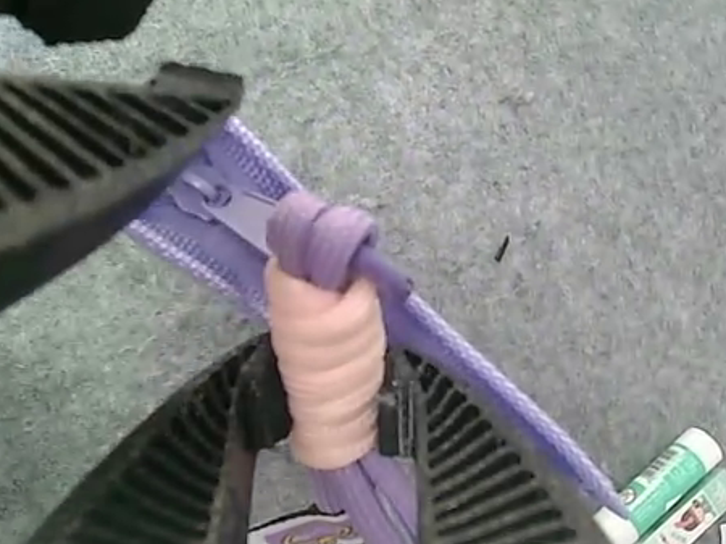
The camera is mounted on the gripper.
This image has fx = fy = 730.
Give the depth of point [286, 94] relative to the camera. About 344 mm
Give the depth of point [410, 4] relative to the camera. About 362 mm
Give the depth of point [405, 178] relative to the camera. About 349 mm
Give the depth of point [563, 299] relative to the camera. About 358 mm
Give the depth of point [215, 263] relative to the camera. About 144 mm
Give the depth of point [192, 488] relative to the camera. About 97 mm
